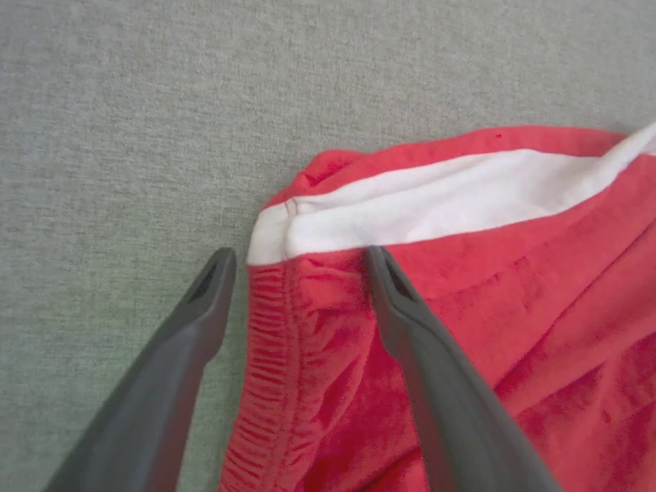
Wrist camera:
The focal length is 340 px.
**Can you measure the cloth near <537, 294> to the point at <18, 262>? (in centimeters)**
~19.5 cm

**Can you measure the point at <46, 108> to the point at <556, 300>? (in centimeters)**
~21.2 cm

**Can you measure the point at <316, 214> to the point at <344, 72>? (in centimeters)**
~6.7 cm

**Can you measure the point at <484, 145> to the point at <125, 33>? (in centimeters)**
~15.0 cm

**What's farther from the viewpoint: the cloth near <537, 294> or the point at <18, 262>?**
the cloth near <537, 294>

**The point at <125, 33> closer than 20 cm to the lens? Yes or no?**
yes

**Does the camera see the point at <46, 108> at a greater distance than the point at <484, 145>? Yes or no?**
no

**Compute the depth of the point at <556, 300> in camera coordinates. (in centimeters)**
~15.4 cm

